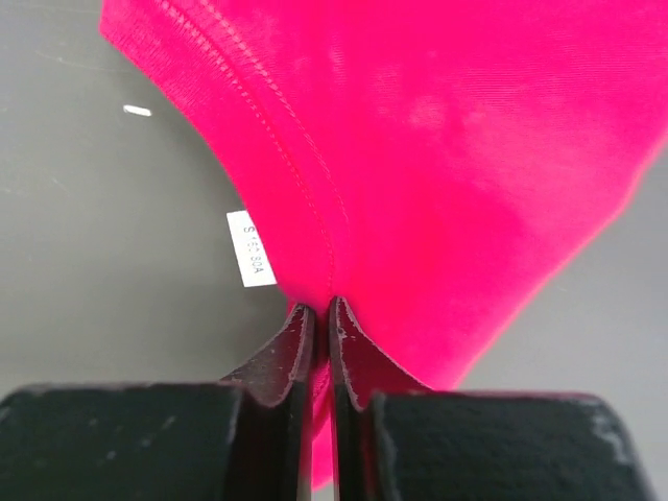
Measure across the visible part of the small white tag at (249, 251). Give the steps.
Actual span ≈ 3.2 cm
Opposite edges: (236, 212), (260, 285)
Span in the image = √((260 − 236)² + (285 − 212)²) = 77 px
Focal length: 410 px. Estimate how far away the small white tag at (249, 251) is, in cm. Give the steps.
Distance from the camera = focal length × actual span ÷ span in the image = 410 × 3.2 ÷ 77 = 17.0 cm
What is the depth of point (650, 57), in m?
0.169
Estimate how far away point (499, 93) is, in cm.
16.5
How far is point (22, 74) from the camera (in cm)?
12.4
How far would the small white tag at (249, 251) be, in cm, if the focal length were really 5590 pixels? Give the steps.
Distance from the camera = focal length × actual span ÷ span in the image = 5590 × 3.2 ÷ 77 = 232.3 cm
